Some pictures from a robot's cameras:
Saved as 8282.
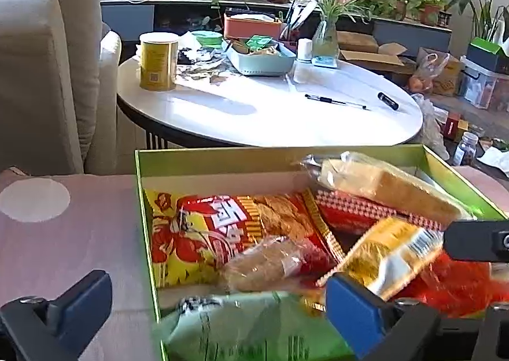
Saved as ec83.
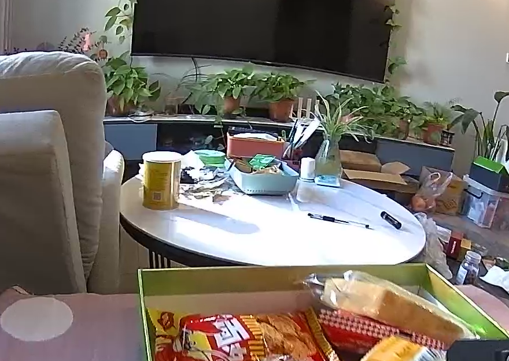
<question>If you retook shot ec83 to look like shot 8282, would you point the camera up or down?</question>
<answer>down</answer>
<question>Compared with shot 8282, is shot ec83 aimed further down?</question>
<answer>no</answer>
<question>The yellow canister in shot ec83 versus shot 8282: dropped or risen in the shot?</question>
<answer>dropped</answer>
